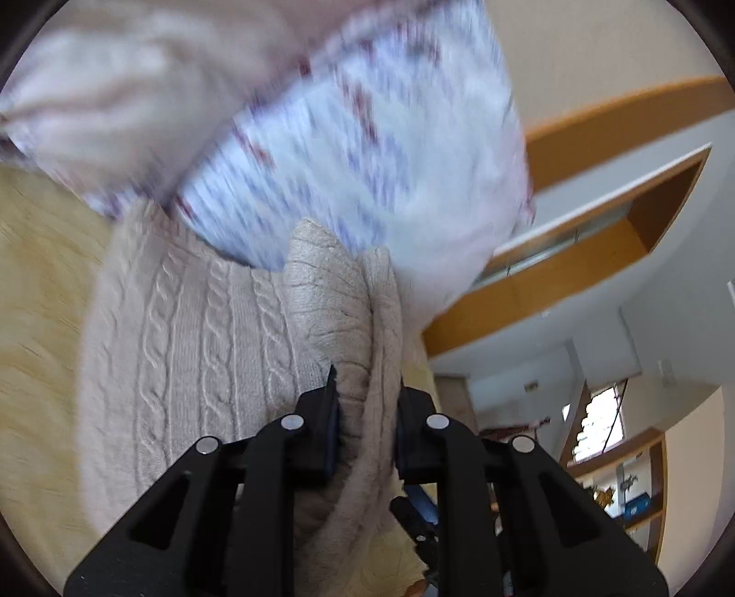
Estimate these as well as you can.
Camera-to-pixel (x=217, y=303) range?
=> 148 millimetres
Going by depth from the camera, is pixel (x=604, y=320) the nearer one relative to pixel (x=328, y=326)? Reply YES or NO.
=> NO
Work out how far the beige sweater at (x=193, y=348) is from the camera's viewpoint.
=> 125 millimetres
